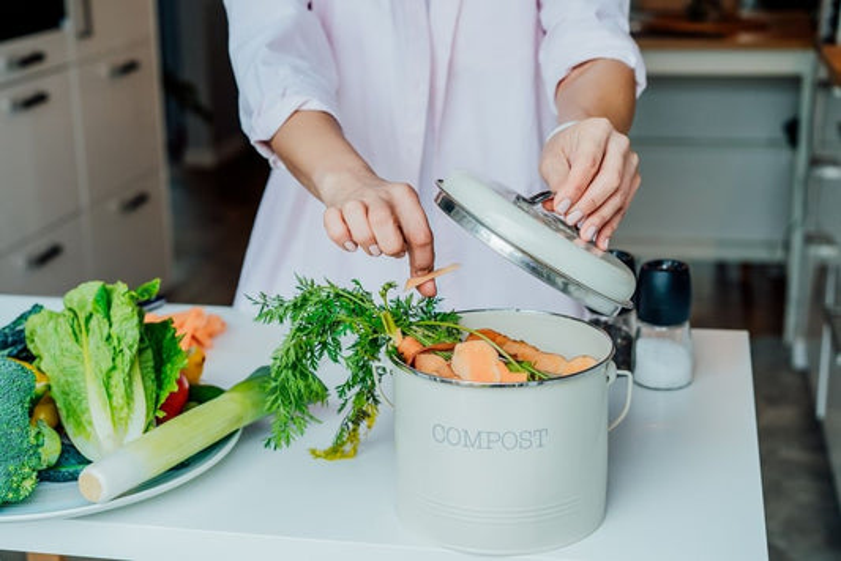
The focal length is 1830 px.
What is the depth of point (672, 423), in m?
1.735
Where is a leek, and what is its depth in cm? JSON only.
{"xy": [175, 440], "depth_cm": 156.7}
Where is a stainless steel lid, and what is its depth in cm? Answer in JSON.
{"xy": [537, 241], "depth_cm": 142.7}
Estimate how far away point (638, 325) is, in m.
1.880
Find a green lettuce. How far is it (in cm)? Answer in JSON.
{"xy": [106, 363], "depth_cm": 159.2}
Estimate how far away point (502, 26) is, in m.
2.110
